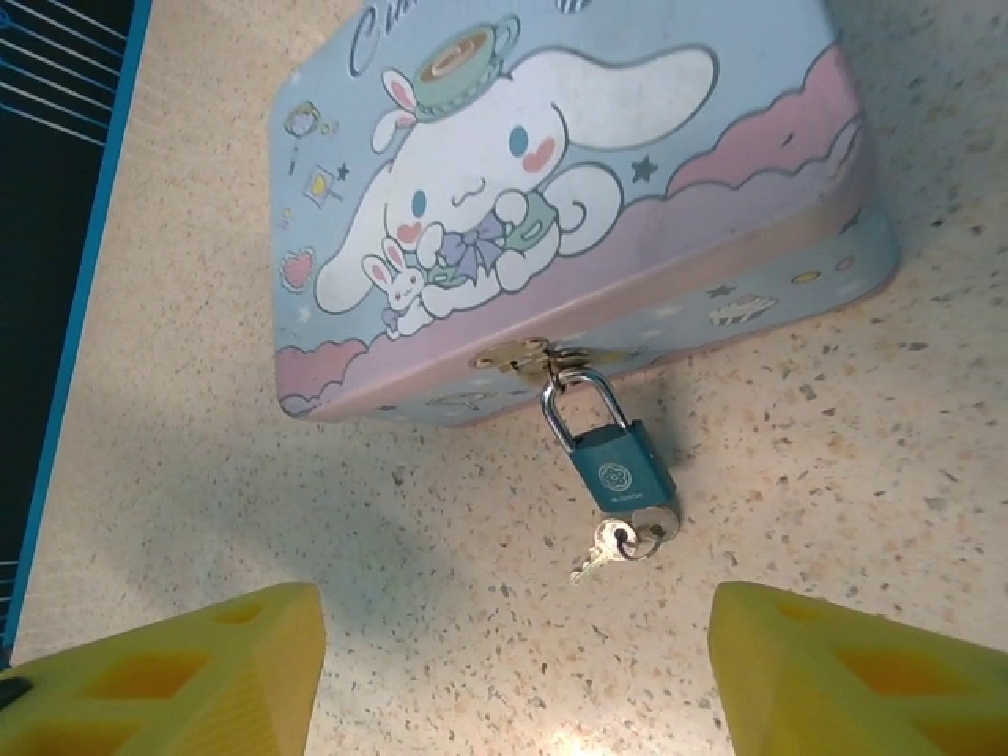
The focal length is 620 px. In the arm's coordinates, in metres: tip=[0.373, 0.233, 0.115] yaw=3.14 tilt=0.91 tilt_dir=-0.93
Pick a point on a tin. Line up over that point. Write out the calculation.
Tin: at (552, 189)
Going straight down, the gripper lands at: (742, 569)
Error right in the image ≈ -0.009 m
Error up in the image ≈ 0.087 m
Image right, in the arm's axes = (cos(yaw), sin(yaw)) = (cos(3.14), sin(3.14)) = (-1.000, 0.002)
Image up, in the arm's axes = (-sin(yaw), cos(yaw)) = (-0.002, -1.000)
Move = error right × image right + error up × image up = -0.009 × (-1.000, 0.002) + 0.087 × (-0.002, -1.000) = (0.009, -0.087) m
Goal = tip + move = (0.373, 0.233) + (0.009, -0.087) = (0.382, 0.146) m
Length of the move = √(0.009² + (-0.087)²) = 0.087 m
Already lined up (within 0.02 m)? 0.087 ≥ 0.02, so no
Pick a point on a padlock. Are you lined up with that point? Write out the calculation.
Padlock: at (618, 460)
Going straight down, the gripper lands at: (742, 569)
Error right in the image ≈ -0.023 m
Error up in the image ≈ 0.031 m
Image right, in the arm's axes = (cos(yaw), sin(yaw)) = (cos(3.14), sin(3.14)) = (-1.000, 0.002)
Image up, in the arm's axes = (-sin(yaw), cos(yaw)) = (-0.002, -1.000)
Move = error right × image right + error up × image up = -0.023 × (-1.000, 0.002) + 0.031 × (-0.002, -1.000) = (0.023, -0.031) m
Goal = tip + move = (0.373, 0.233) + (0.023, -0.031) = (0.396, 0.202) m
Length of the move = √(0.023² + (-0.031)²) = 0.039 m
Lined up (within 0.02 m)? 0.039 ≥ 0.02, so no
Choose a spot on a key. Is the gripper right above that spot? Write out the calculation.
Key: at (602, 552)
Going straight down, the gripper lands at: (742, 569)
Error right in the image ≈ -0.043 m
Error up in the image ≈ 0.005 m
Image right, in the arm's axes = (cos(yaw), sin(yaw)) = (cos(3.14), sin(3.14)) = (-1.000, 0.002)
Image up, in the arm's axes = (-sin(yaw), cos(yaw)) = (-0.002, -1.000)
Move = error right × image right + error up × image up = -0.043 × (-1.000, 0.002) + 0.005 × (-0.002, -1.000) = (0.043, -0.005) m
Goal = tip + move = (0.373, 0.233) + (0.043, -0.005) = (0.416, 0.228) m
Length of the move = √(0.043² + (-0.005)²) = 0.043 m
Lined up (within 0.02 m)? 0.043 ≥ 0.02, so no
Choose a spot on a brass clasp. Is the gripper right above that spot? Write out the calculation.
Brass clasp: at (528, 359)
Going straight down, the gripper lands at: (742, 569)
Error right in the image ≈ -0.031 m
Error up in the image ≈ 0.055 m
Image right, in the arm's axes = (cos(yaw), sin(yaw)) = (cos(3.14), sin(3.14)) = (-1.000, 0.002)
Image up, in the arm's axes = (-sin(yaw), cos(yaw)) = (-0.002, -1.000)
Move = error right × image right + error up × image up = -0.031 × (-1.000, 0.002) + 0.055 × (-0.002, -1.000) = (0.031, -0.055) m
Goal = tip + move = (0.373, 0.233) + (0.031, -0.055) = (0.404, 0.178) m
Length of the move = √(0.031² + (-0.055)²) = 0.063 m
Lined up (within 0.02 m)? 0.063 ≥ 0.02, so no
